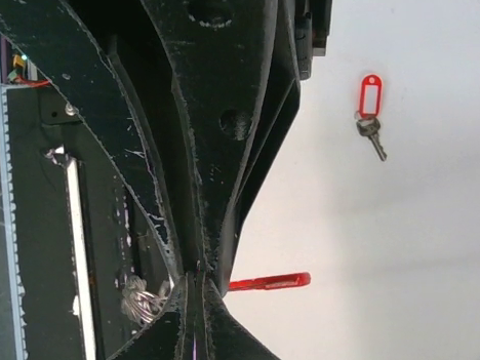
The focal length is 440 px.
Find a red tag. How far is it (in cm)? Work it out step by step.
Pixel: (372, 84)
Opposite edges: (368, 117), (373, 74)
Size in pixels = √((373 - 368)² + (117 - 74)²) = 43 px
Actual size ≈ 4.7 cm
Distance from the camera = focal length · actual size / size in pixels = 440 · 4.7 / 43 = 48.1 cm
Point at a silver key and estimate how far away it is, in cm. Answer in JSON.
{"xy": [366, 124], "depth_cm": 49.0}
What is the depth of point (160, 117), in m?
0.107
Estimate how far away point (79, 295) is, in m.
0.455
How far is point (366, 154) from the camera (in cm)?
49.0
